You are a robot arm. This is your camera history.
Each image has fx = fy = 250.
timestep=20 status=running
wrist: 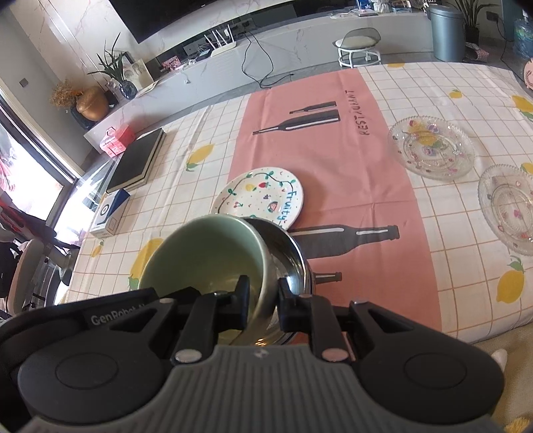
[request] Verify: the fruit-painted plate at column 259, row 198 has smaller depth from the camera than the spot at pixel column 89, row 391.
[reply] no
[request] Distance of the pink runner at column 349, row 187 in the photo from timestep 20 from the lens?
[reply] roughly 12.7 inches
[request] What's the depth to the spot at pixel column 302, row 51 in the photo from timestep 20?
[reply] roughly 51.8 inches
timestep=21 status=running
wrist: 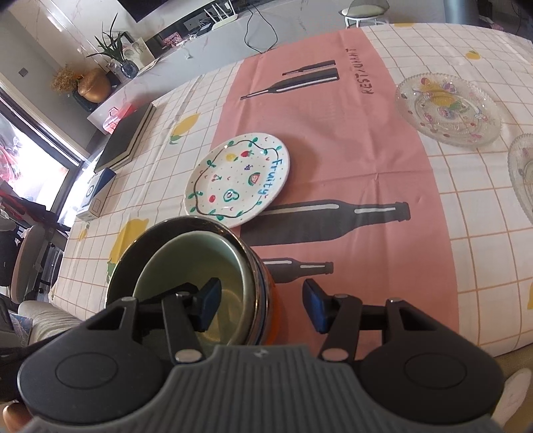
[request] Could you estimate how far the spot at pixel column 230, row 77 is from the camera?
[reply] roughly 18.4 inches
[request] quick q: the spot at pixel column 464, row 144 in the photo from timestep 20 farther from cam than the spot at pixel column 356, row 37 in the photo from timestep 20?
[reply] no
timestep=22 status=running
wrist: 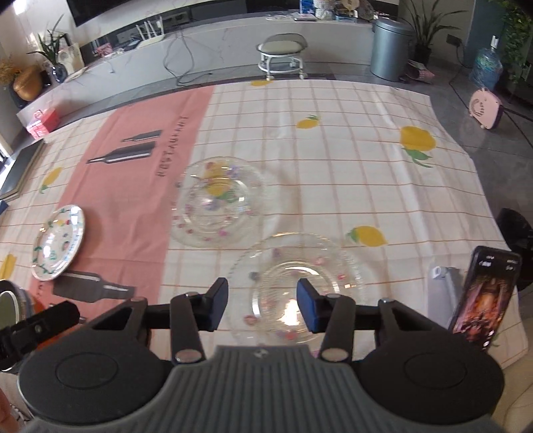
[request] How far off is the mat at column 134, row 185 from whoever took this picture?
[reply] roughly 14.0 inches
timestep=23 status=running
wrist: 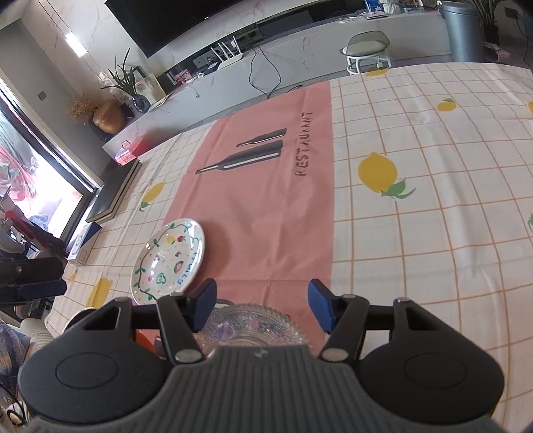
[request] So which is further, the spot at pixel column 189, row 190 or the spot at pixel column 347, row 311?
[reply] the spot at pixel column 189, row 190
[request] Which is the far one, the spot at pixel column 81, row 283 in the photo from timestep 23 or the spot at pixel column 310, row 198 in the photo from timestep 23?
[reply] the spot at pixel column 81, row 283 in the photo from timestep 23
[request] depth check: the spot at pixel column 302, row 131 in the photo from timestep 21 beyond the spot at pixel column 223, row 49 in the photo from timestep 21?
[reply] no
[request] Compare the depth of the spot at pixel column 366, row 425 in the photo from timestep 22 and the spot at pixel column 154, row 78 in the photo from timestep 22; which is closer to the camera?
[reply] the spot at pixel column 366, row 425 in the photo from timestep 22
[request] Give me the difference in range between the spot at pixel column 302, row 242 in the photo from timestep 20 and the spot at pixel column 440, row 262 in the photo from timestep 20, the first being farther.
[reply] roughly 3.2 inches
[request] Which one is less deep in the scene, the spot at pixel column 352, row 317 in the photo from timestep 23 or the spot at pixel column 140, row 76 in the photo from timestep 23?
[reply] the spot at pixel column 352, row 317 in the photo from timestep 23
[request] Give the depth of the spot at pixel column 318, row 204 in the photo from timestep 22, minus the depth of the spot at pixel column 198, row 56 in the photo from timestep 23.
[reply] -48.1 inches
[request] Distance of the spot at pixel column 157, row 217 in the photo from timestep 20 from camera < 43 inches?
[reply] yes
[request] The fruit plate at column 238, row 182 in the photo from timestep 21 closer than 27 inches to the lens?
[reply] yes
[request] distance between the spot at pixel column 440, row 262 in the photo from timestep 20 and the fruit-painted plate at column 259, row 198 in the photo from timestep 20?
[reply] roughly 10.2 inches
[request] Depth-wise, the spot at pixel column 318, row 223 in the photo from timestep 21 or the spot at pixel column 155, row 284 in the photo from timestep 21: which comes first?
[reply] the spot at pixel column 155, row 284 in the photo from timestep 21
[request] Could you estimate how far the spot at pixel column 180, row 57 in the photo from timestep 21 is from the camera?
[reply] roughly 54.8 inches
